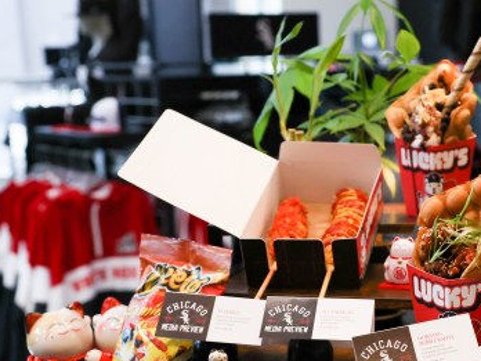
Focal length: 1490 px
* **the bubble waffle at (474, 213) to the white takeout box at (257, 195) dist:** 31 centimeters.
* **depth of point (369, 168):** 194 centimeters.
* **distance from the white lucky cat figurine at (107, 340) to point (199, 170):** 25 centimeters.
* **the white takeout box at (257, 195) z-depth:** 186 centimeters.
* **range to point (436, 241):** 167 centimeters.
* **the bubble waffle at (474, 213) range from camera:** 172 centimeters.
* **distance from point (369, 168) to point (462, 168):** 12 centimeters.
